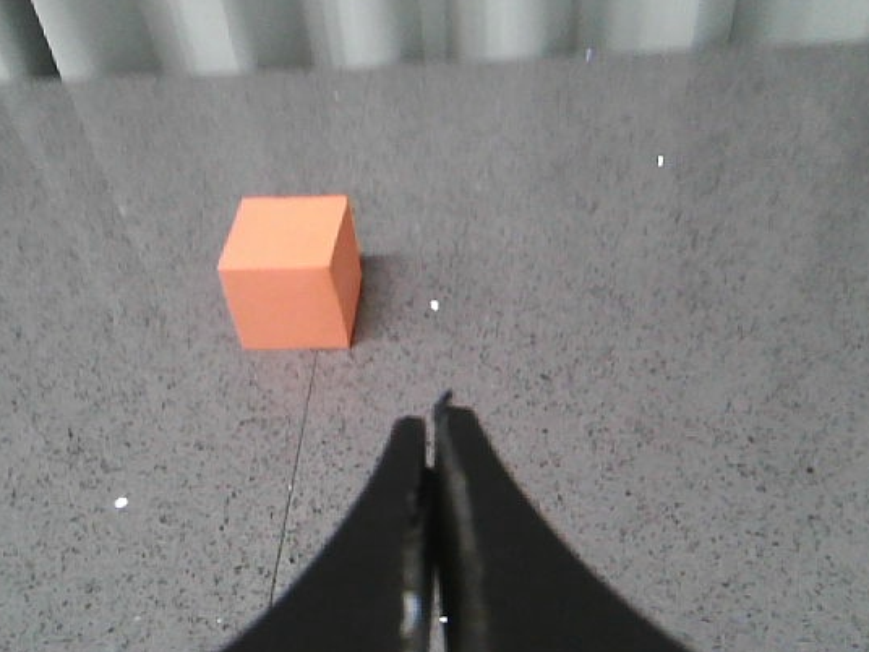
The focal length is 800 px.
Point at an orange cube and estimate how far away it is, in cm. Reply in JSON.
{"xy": [292, 273], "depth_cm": 40.5}
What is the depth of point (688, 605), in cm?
32.4
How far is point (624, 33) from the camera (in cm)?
68.1
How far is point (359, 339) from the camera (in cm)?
44.6
